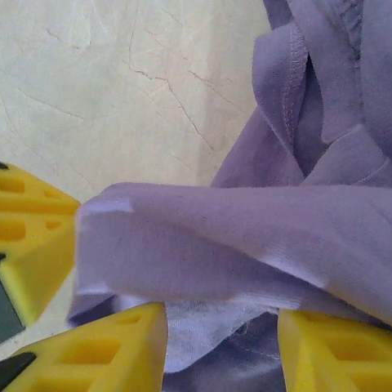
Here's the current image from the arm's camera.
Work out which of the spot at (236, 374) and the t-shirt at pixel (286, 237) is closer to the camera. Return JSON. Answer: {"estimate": "t-shirt at pixel (286, 237)"}
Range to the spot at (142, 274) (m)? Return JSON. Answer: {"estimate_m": 0.087}
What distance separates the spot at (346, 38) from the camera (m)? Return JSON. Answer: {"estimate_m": 0.120}
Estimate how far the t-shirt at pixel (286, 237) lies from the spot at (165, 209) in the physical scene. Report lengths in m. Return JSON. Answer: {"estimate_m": 0.030}
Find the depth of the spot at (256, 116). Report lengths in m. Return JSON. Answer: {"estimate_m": 0.163}
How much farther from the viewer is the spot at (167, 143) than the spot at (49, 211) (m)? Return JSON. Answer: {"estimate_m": 0.068}
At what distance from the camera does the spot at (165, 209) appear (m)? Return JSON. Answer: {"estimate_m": 0.080}
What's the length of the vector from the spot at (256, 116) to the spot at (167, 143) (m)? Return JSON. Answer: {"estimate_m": 0.061}
